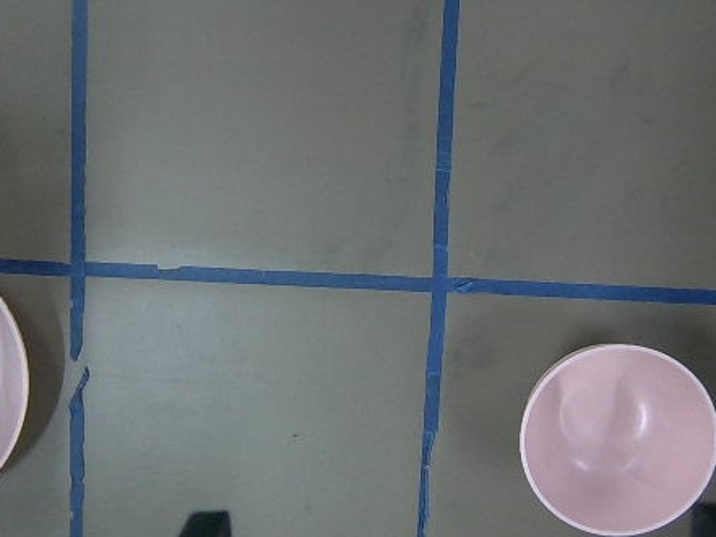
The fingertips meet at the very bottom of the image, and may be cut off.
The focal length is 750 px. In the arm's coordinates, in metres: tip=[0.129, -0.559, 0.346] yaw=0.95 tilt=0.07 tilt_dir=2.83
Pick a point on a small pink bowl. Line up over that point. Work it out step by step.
Small pink bowl: pixel (619, 429)
Going straight down, the gripper lands at: (435, 318)
Gap right in the picture: about 0.122 m
Gap up in the picture: about -0.078 m
Picture right, in the arm's axes = (cos(yaw), sin(yaw)) = (cos(0.95), sin(0.95)) = (0.582, 0.813)
Picture up, in the arm's axes = (-sin(yaw), cos(yaw)) = (-0.813, 0.582)
Move = gap right * picture right + gap up * picture up = 0.122 * (0.582, 0.813) + (-0.078) * (-0.813, 0.582) = (0.134, 0.054) m
Goal = tip + move = (0.129, -0.559) + (0.134, 0.054) = (0.263, -0.505) m
Length of the move = sqrt(0.134^2 + 0.054^2) = 0.144 m
Lined up already (within 0.02 m)? 0.144 >= 0.02, so no
